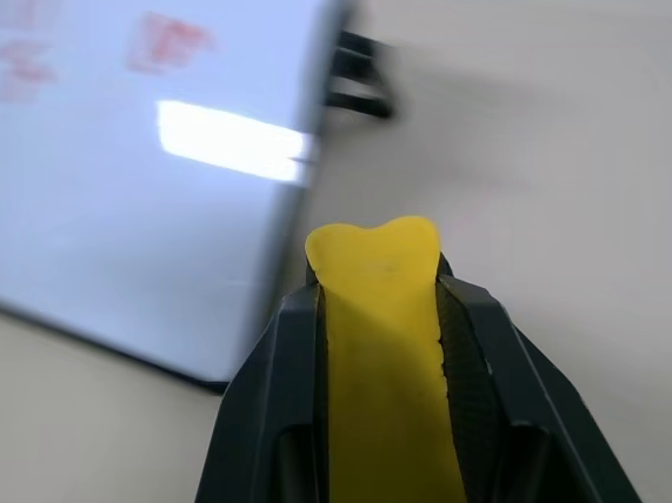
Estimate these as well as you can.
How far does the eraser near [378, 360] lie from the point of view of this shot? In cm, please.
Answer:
9
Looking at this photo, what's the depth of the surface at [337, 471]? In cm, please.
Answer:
8
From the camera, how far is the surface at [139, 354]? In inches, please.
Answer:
7
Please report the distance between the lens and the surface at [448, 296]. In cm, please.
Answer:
9
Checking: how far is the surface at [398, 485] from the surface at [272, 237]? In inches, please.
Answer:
4
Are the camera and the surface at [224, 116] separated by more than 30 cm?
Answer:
No.
